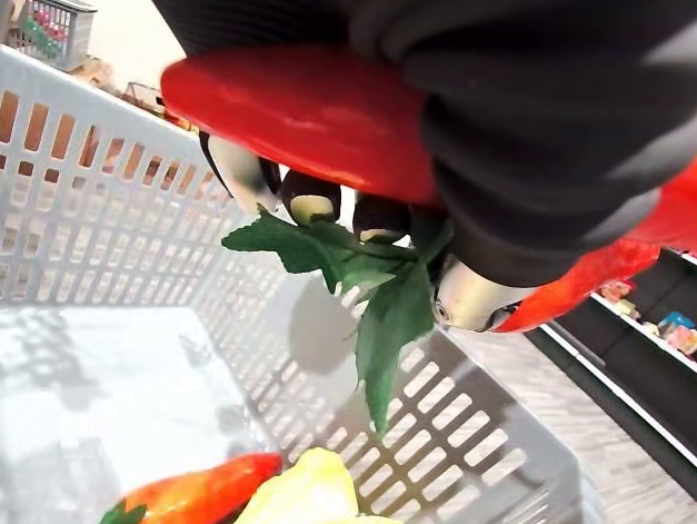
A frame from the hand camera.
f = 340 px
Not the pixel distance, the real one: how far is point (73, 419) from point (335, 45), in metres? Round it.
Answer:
around 0.29 m
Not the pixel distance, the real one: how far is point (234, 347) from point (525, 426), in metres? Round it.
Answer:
around 0.25 m
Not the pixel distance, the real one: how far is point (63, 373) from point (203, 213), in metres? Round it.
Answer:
around 0.16 m
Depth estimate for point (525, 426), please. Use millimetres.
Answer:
around 186 mm
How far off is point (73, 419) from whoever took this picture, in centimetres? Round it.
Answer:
around 23 cm
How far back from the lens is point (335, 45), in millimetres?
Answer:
around 78 mm
